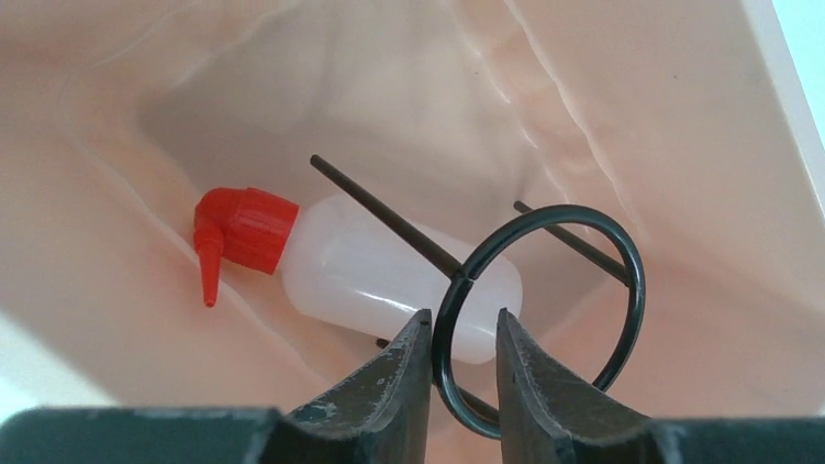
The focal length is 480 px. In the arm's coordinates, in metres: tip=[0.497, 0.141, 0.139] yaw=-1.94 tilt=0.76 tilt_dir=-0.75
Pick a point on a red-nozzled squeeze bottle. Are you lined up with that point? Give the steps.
Red-nozzled squeeze bottle: pixel (364, 269)
Spot straight below the gripper: (421, 279)
Gap right in the image ~ -0.023 m
Gap up in the image ~ 0.005 m
Image right, in the arm's axes = (cos(yaw), sin(yaw)) = (cos(-1.94), sin(-1.94)) = (-0.361, -0.933)
Image up, in the arm's axes = (-sin(yaw), cos(yaw)) = (0.933, -0.361)
Move = gap right * image right + gap up * image up = -0.023 * (-0.361, -0.933) + 0.005 * (0.933, -0.361) = (0.013, 0.020) m
New position = tip + move = (0.497, 0.141) + (0.013, 0.020) = (0.510, 0.161) m
Distance to move = sqrt(0.013**2 + 0.020**2) = 0.024 m
Lined up (within 0.02 m)? 0.024 >= 0.02, so no
